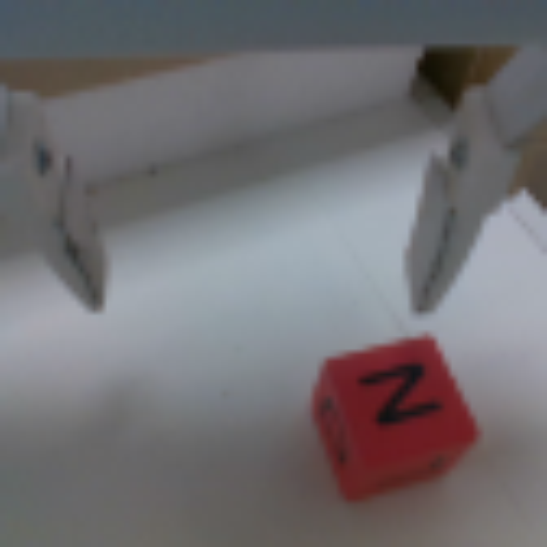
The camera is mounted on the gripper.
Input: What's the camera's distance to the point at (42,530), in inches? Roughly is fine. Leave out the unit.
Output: 8
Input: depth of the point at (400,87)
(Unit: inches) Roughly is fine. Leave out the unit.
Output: 12
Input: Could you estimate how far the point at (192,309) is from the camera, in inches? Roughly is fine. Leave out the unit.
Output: 10
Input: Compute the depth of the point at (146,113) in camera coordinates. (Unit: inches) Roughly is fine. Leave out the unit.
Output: 10
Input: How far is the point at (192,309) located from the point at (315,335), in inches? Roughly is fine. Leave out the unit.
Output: 2
